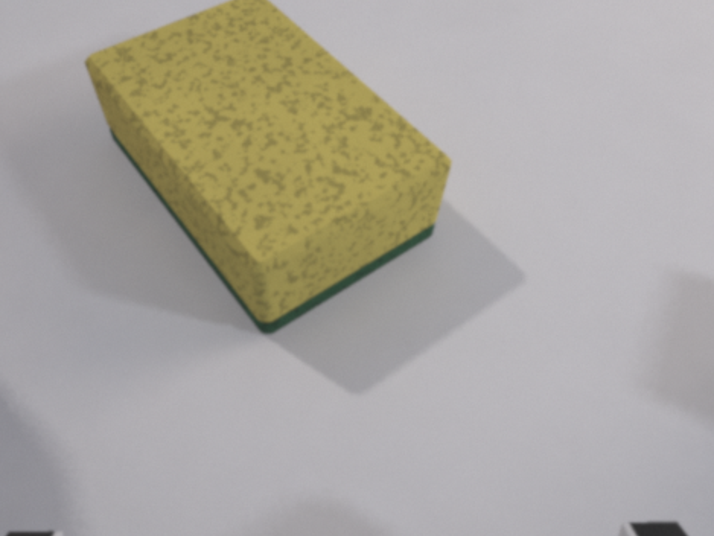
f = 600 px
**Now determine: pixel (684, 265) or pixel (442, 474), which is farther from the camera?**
Pixel (684, 265).

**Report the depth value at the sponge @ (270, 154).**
165 mm.

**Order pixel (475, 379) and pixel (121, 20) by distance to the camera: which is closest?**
Pixel (475, 379).

